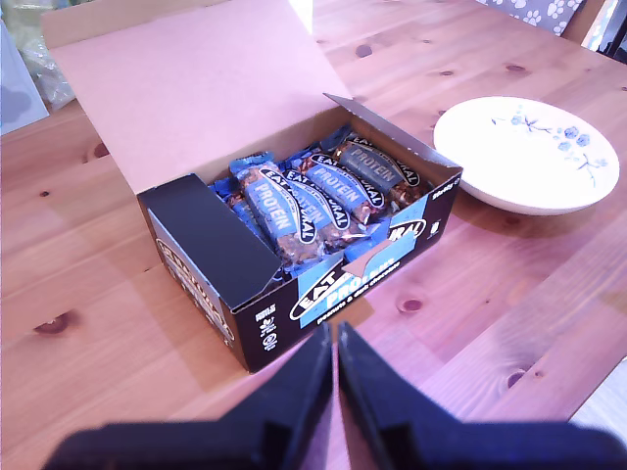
Would you say the spot at pixel (x=593, y=103) is behind the spot at pixel (x=178, y=380), depth-wise, from the camera's view?
A. No
B. Yes
B
Give me the depth of the spot at pixel (x=606, y=146).
A. 0.491 m
B. 0.979 m
A
Using depth, how far is the spot at pixel (x=593, y=103) from the spot at pixel (x=488, y=21)?
A. 2.143 m
B. 0.278 m
C. 0.549 m
D. 1.085 m
B
Along the viewing direction, how far away is the spot at pixel (x=488, y=21)?
A. 1.508 m
B. 0.421 m
C. 0.797 m
C
Estimate how far from the lens the spot at pixel (x=153, y=339) is.
A. 0.244 m
B. 0.563 m
C. 0.854 m
D. 0.371 m
D
Need to know the nearer one: the spot at pixel (x=5, y=58) or the spot at pixel (x=271, y=72).
A. the spot at pixel (x=271, y=72)
B. the spot at pixel (x=5, y=58)
A
Determine the distance from the spot at pixel (x=5, y=58) to the spot at pixel (x=153, y=339).
A. 0.392 m
B. 0.805 m
C. 1.655 m
D. 0.190 m
A
